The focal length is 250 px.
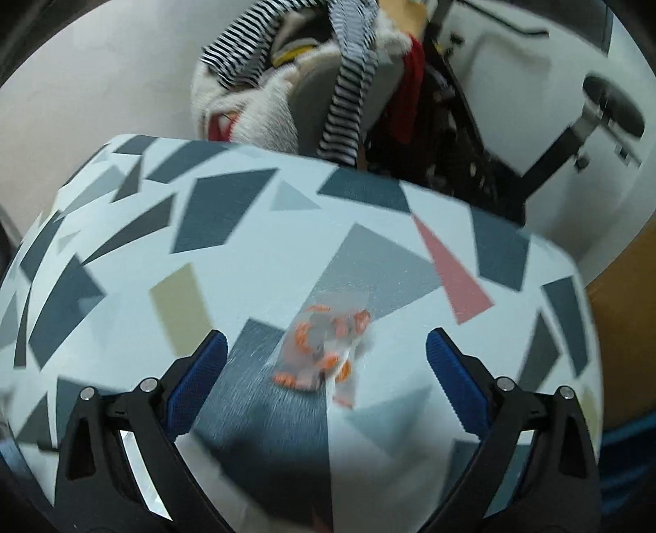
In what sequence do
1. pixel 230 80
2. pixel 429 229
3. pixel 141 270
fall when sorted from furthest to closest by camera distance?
1. pixel 230 80
2. pixel 429 229
3. pixel 141 270

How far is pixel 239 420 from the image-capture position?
0.138 metres

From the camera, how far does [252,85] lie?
0.533 meters

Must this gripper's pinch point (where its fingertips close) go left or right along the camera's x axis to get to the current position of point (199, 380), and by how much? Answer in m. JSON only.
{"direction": "left", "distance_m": 0.051}

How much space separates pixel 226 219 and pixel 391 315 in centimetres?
18.4

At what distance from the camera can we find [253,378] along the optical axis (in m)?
0.157

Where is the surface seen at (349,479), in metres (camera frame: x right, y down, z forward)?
(0.014, 0.140, 0.119)

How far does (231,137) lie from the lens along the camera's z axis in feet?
1.592

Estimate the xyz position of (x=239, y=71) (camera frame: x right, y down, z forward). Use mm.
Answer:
(-234, -502, 493)

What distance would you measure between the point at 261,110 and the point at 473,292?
1.472 ft

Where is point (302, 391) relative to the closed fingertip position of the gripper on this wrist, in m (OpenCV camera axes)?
(-0.019, 0.050, 0.026)

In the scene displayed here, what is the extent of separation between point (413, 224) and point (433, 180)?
0.703m

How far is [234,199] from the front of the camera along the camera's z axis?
0.857 ft

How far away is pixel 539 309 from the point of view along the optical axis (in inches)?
7.82

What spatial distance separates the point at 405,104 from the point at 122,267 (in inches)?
27.02

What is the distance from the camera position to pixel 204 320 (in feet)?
0.587

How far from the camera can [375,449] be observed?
0.132 m

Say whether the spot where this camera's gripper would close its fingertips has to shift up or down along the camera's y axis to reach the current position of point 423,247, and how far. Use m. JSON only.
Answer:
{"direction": "up", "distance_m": 0.051}

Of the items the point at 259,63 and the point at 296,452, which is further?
the point at 259,63

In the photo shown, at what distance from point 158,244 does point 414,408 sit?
0.274 metres

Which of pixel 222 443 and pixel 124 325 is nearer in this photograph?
pixel 222 443

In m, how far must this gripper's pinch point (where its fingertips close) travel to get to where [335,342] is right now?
0.017

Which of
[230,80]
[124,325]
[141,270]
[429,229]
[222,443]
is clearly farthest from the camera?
[230,80]

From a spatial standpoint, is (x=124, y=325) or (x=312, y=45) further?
(x=312, y=45)

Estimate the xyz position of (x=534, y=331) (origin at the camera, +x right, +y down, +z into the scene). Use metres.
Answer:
(0.208, 0.069, 0.184)

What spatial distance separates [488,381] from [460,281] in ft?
0.536

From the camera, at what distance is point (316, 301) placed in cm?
19.6
